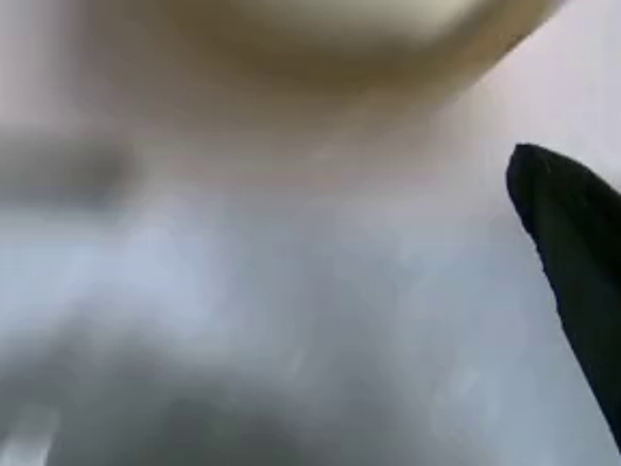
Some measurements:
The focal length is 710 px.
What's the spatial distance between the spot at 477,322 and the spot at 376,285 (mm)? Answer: They're about 88 millimetres apart.
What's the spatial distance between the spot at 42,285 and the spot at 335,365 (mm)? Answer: They're about 300 millimetres apart.
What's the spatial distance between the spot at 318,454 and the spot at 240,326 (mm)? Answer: They're about 129 millimetres apart.
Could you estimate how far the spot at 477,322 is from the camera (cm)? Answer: The spot at 477,322 sits about 62.5 centimetres away.
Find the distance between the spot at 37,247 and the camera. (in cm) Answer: 68.7 centimetres or so.
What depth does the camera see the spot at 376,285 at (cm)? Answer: The spot at 376,285 sits about 63.7 centimetres away.
